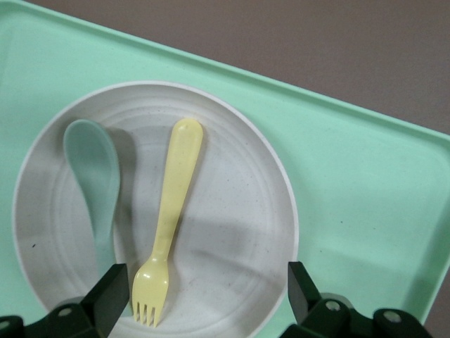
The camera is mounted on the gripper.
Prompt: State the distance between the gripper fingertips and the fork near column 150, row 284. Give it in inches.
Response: 2.3 inches

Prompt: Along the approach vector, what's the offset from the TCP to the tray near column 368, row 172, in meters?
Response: 0.027 meters

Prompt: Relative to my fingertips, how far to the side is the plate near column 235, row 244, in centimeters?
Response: Right: 1.7 centimeters

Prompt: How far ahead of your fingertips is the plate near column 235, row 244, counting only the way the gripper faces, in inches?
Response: 1.2 inches

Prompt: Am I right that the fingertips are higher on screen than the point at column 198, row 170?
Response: No

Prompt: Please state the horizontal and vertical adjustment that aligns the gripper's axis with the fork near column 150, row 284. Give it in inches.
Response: Left: 1.7 inches / down: 1.0 inches

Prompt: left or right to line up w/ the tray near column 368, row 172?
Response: Right

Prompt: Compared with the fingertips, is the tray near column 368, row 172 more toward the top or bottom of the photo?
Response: Top

